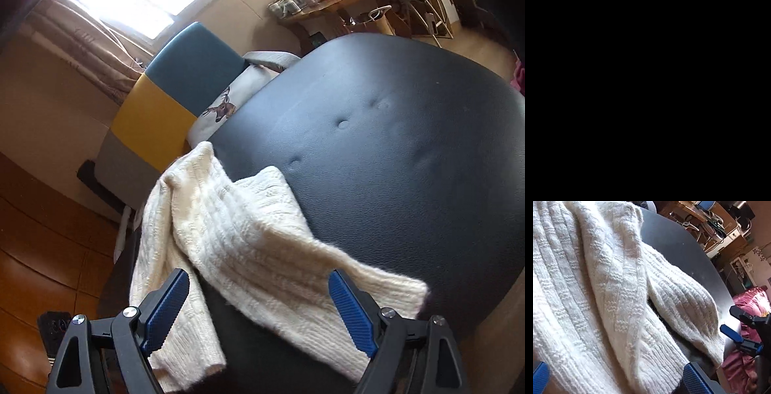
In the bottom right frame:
[request] Can you measure the surface at (684, 323) to the surface at (735, 386)? (in inches)
[reply] 34.9
[request] So which is further, the surface at (688, 228) or the surface at (718, 387)?
[reply] surface at (688, 228)
[request] For this image, determine the depth of the surface at (620, 347). (in inches)
[reply] 6.3
[request] Tell me how far into the scene the surface at (653, 228) sits, measured from the camera. (in inches)
[reply] 19.0
[request] Is it the surface at (735, 386) or the surface at (684, 323) that's farther from the camera?
[reply] surface at (735, 386)
[request] how far apart the surface at (620, 347) and the surface at (718, 387)
(in inches)
[reply] 4.3
[request] The surface at (742, 343) closer than 5.3 in to the lens?
[reply] no
